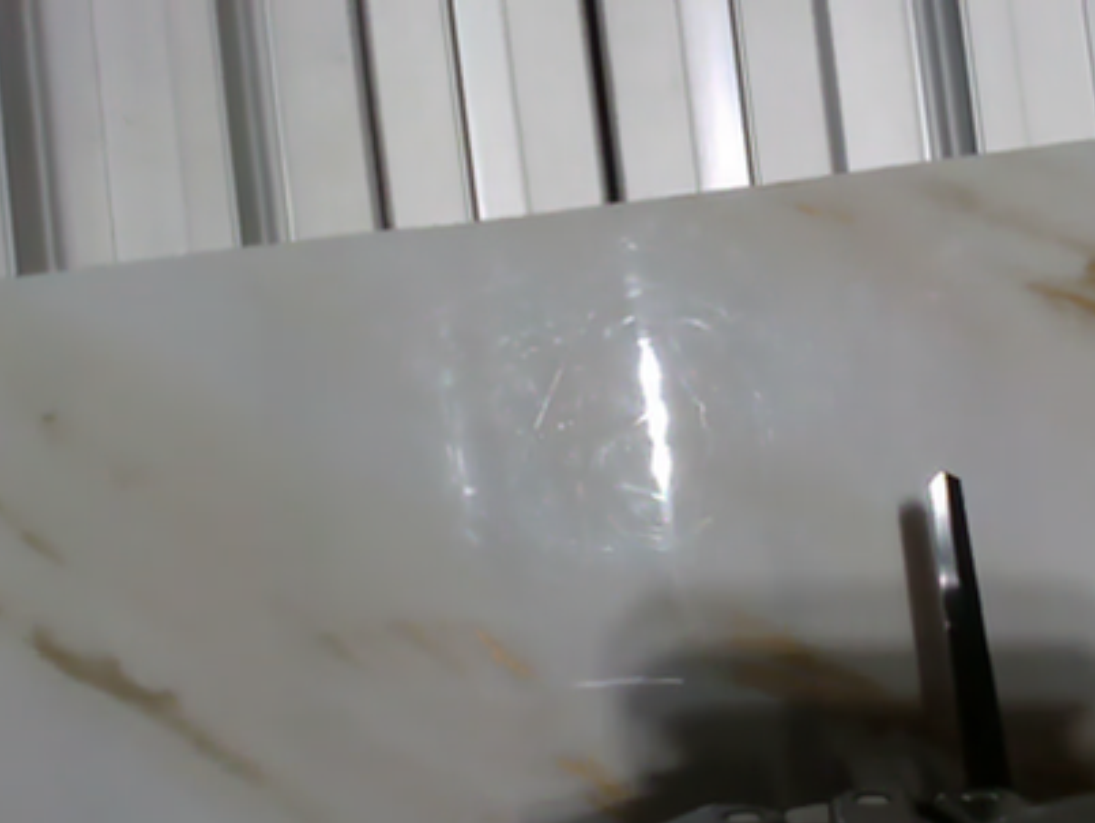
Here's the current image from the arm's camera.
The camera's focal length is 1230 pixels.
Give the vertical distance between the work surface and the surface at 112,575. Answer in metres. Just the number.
0.000
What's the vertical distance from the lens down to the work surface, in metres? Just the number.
0.243
